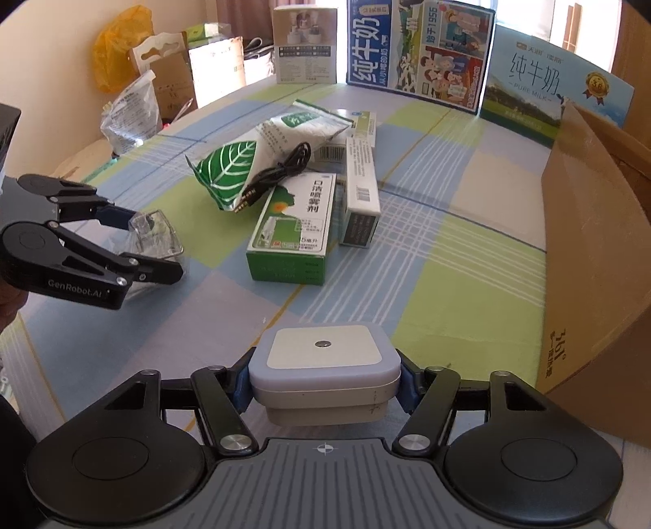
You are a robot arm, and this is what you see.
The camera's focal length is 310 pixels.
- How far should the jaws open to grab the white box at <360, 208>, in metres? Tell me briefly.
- Maybe 0.027 m.
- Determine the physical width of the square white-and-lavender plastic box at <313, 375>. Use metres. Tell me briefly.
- About 0.053 m.
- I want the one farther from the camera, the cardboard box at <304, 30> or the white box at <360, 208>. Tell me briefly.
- The cardboard box, by depth.
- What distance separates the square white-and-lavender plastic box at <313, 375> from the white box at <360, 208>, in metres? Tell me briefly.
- I get 0.151 m.
